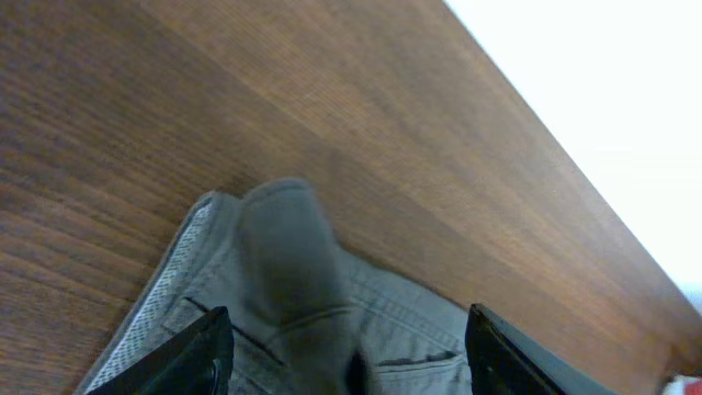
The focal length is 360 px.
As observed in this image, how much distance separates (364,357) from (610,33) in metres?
0.27

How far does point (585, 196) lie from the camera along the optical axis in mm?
384

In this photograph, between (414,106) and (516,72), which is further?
(516,72)

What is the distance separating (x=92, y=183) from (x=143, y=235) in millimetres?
25

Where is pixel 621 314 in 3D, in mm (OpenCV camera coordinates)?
(322, 139, 423)

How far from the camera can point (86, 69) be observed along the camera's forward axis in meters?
0.13

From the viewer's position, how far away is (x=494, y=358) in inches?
3.06

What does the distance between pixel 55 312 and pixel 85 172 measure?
49mm

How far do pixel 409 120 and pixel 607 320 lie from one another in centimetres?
35.5

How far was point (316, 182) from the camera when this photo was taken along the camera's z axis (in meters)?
0.18

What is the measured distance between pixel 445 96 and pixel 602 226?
290 mm

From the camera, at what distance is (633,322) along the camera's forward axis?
0.45 meters

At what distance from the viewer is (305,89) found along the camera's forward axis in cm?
18.5

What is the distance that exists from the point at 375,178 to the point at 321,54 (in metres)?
0.07

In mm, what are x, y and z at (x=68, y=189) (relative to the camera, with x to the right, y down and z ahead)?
(-100, -3, 125)

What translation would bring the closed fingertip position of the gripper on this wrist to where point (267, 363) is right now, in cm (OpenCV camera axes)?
(-3.7, 3.9, 6.0)

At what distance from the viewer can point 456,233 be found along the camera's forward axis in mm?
249

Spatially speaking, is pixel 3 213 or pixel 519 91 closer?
pixel 3 213

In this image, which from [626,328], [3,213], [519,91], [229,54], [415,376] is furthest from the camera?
[626,328]

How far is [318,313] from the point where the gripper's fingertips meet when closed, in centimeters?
7.8

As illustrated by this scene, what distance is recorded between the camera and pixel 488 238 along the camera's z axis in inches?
10.70

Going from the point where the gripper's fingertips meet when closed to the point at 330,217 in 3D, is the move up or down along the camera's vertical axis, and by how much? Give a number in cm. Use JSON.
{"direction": "up", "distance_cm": 2.3}

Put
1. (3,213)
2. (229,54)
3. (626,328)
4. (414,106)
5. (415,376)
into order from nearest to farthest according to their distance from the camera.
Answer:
(3,213), (229,54), (415,376), (414,106), (626,328)

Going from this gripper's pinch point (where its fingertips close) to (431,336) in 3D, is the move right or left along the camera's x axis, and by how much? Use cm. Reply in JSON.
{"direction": "right", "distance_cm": 5.0}

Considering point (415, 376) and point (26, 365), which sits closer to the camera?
point (26, 365)

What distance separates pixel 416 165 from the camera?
0.23 m

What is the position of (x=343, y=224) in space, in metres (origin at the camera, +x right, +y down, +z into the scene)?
(-0.005, 0.014, 0.193)
